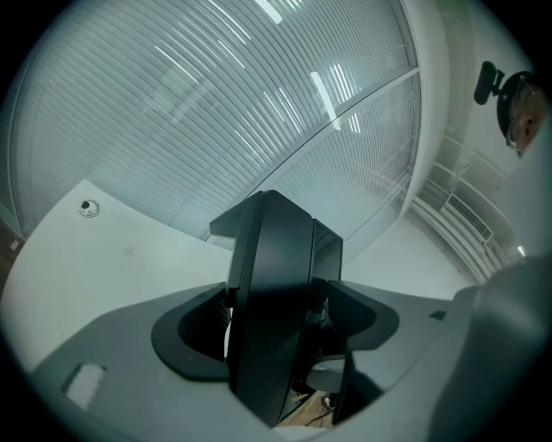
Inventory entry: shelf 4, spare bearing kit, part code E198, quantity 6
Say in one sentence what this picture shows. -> A fisheye view past a dark gripper shows a white surface beside glass panels with blinds, with part of a person's head at the right edge.
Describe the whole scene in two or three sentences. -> A dark, angular gripper fills the lower middle of a fisheye view, with grey parts on either side of it. Behind it are a white surface with a small round black-and-white item on it and large glass panels with horizontal blinds that reflect the lights. At the right, part of a person wearing glasses and some pale railings can be seen.
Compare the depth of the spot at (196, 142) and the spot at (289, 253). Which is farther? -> The farther one is the spot at (196, 142).
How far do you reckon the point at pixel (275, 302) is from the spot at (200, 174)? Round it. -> Around 45 cm, point to point.
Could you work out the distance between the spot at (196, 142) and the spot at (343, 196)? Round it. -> That's roughly 80 cm.
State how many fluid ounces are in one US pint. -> 16 fluid ounces
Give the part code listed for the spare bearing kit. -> E198
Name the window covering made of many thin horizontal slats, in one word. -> Blinds
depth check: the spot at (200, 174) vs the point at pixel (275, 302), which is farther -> The spot at (200, 174) sits farther back.
